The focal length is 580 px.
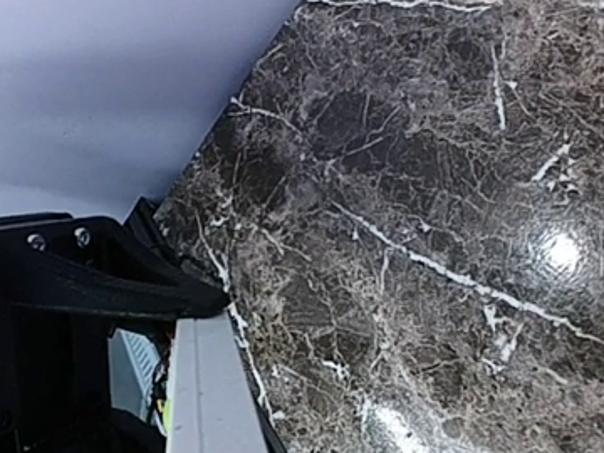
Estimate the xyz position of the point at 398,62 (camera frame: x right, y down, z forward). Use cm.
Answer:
(9.6, -15.9, 54.3)

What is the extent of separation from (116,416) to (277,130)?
0.470 meters

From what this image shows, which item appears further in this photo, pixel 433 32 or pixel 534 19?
pixel 433 32

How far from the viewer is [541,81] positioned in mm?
428

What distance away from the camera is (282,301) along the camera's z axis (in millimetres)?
537

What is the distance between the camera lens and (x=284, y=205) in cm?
58.2

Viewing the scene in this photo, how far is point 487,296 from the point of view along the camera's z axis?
0.400m

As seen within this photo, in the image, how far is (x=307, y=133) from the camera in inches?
23.54

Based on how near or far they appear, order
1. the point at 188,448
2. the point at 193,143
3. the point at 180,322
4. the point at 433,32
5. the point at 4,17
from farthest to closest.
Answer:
the point at 193,143 → the point at 4,17 → the point at 433,32 → the point at 180,322 → the point at 188,448

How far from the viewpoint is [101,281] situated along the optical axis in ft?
0.508

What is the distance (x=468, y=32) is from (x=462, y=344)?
279 millimetres

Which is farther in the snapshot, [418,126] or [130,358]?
[130,358]

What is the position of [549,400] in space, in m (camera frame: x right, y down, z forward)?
(0.164, 0.109, 0.341)

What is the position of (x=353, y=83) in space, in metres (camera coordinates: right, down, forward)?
(0.054, -0.146, 0.576)

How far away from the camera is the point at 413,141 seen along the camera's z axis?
49.7 cm

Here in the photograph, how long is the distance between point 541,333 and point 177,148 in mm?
554

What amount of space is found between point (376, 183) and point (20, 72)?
0.435m

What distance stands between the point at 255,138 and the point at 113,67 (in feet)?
0.663

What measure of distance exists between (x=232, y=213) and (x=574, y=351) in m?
0.400

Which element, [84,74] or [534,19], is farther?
[84,74]

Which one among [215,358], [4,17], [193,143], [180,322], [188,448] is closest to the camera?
[188,448]

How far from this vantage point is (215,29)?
708 mm

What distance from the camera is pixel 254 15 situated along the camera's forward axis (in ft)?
2.375
